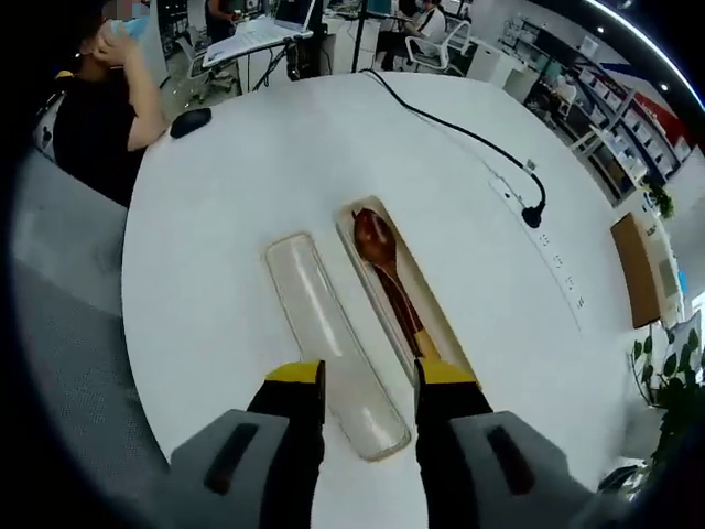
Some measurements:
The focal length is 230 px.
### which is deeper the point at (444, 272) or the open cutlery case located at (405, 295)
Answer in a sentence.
The point at (444, 272) is the farther one.

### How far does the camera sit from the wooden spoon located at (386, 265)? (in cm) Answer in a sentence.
It's about 21.7cm away.

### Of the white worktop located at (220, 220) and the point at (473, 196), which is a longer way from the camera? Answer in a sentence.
The more distant is the point at (473, 196).

